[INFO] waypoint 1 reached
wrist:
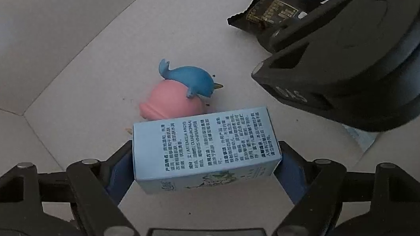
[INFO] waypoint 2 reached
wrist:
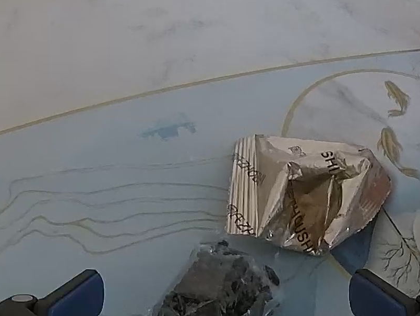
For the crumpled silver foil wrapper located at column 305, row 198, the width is 2.4in.
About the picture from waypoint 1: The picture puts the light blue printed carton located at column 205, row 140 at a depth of 4.9in.
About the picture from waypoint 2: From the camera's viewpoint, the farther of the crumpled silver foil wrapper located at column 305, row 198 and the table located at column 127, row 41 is the table.
